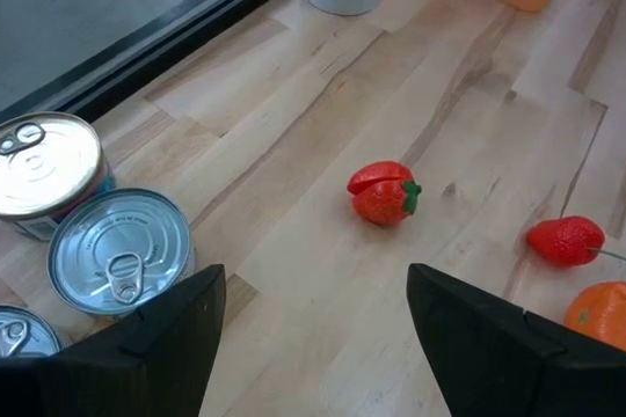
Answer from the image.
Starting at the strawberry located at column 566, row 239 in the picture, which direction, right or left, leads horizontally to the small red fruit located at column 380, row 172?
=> left
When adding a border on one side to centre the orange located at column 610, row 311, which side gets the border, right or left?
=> right
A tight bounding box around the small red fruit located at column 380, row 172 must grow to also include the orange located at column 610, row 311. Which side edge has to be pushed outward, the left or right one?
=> right
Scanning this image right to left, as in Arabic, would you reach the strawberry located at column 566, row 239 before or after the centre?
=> before
